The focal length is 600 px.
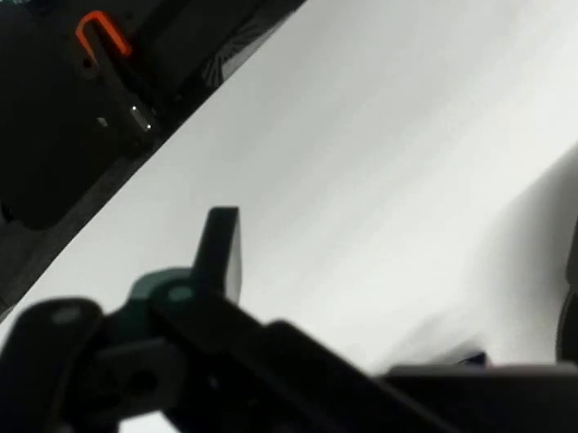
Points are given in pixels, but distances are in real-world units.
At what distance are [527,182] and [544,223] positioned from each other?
26 mm

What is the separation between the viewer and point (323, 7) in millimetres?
350

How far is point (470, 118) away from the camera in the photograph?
0.329m

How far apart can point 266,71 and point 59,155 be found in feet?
0.840

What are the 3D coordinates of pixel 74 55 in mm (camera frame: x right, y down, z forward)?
(-179, -136, 508)

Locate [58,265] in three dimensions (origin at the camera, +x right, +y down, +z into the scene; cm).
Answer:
(-16.2, 3.5, 42.8)

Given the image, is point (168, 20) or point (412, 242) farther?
point (168, 20)

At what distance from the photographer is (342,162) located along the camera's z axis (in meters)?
0.355

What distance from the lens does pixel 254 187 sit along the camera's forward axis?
1.233ft

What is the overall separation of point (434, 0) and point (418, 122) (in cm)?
6.6

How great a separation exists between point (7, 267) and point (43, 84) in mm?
1090

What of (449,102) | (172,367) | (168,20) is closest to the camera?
(172,367)

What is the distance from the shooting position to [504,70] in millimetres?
319

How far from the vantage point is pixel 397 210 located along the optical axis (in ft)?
1.147

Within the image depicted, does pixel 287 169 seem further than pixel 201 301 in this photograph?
Yes

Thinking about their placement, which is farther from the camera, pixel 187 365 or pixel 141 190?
pixel 141 190

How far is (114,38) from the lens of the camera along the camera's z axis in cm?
48.8

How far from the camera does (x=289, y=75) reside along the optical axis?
0.359 meters

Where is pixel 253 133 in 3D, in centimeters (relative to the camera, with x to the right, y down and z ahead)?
(-2.2, -5.1, 37.1)

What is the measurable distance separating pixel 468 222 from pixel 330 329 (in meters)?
0.108

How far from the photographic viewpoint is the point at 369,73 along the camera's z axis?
1.128 feet

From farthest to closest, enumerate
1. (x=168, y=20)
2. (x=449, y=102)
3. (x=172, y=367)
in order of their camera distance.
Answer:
(x=168, y=20), (x=449, y=102), (x=172, y=367)
